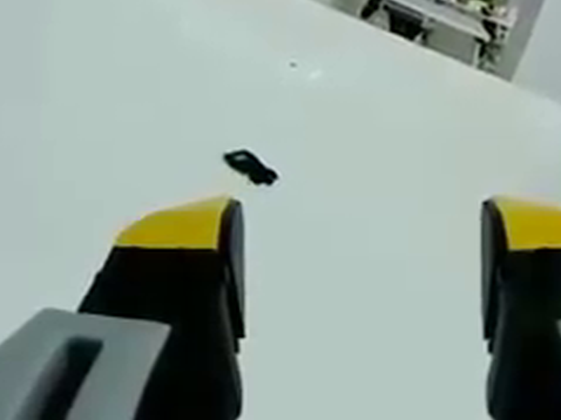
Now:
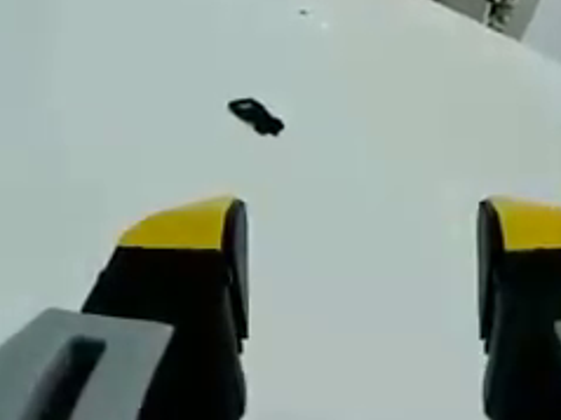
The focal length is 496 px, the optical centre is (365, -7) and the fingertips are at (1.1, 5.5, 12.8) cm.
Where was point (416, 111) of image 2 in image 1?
[407, 155]
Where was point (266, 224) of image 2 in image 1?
[261, 262]
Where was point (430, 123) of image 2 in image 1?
[422, 166]
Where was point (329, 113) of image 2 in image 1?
[325, 161]
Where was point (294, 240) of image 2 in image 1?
[292, 280]
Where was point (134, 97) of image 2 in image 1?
[130, 148]
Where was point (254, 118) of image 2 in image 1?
[248, 169]
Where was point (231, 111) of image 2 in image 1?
[225, 162]
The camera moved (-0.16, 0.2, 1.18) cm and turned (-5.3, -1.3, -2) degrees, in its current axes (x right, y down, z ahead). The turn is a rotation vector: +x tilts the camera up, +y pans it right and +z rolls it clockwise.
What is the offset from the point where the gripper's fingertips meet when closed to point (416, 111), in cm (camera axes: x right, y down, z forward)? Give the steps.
Match in image 1: (407, 155)
Lens distortion: small
Without the rotation = (407, 155) rotated by (5.3, 1.3, 2) degrees = (412, 107)
Parallax in x = 412 - 416 = -4 px, too small to triangulate
Estimated depth: about 39.0 cm
Right of the camera: about 4.1 cm
Down from the camera: about 9.5 cm
From the fingertips = (right, down, depth) - fingertips = (4.1, 9.5, 39.0) - (1.1, 5.5, 12.8) = (3.0, 4.0, 26.2) cm
Would the fingertips close on that exact spot? no
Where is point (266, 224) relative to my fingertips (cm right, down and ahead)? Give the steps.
Match in image 1: (261, 262)
Lens distortion: too large to triangulate
Estimated depth: about 18.9 cm
Right of the camera: about -4.2 cm
Down from the camera: about 9.7 cm
From the fingertips = (right, down, depth) - fingertips = (-4.2, 9.7, 18.9) - (1.1, 5.5, 12.8) = (-5.3, 4.2, 6.1) cm
Would the fingertips close on that exact spot? no
